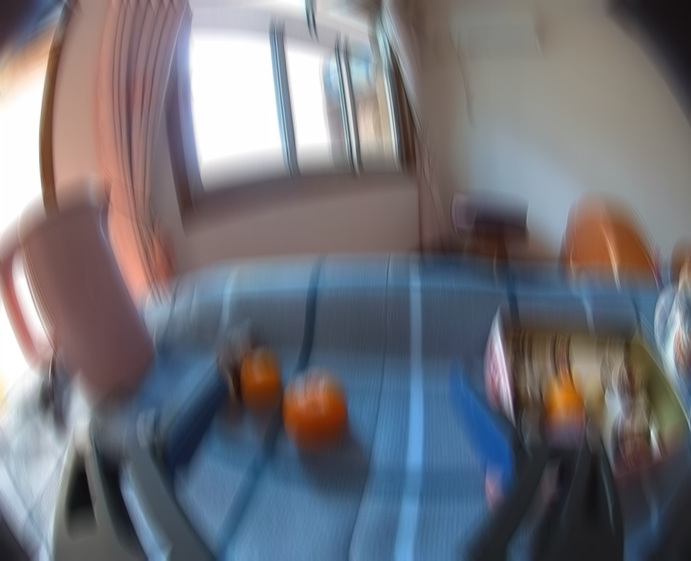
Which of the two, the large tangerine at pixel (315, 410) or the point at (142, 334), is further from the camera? point at (142, 334)
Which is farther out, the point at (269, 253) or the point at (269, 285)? point at (269, 253)
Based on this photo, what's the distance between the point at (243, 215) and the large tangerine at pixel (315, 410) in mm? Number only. 1070
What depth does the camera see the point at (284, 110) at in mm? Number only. 1097
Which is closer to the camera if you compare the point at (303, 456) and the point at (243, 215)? point at (303, 456)
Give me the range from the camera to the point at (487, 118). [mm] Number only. 1608
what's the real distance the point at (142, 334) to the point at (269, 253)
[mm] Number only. 991
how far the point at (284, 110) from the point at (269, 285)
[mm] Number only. 1249
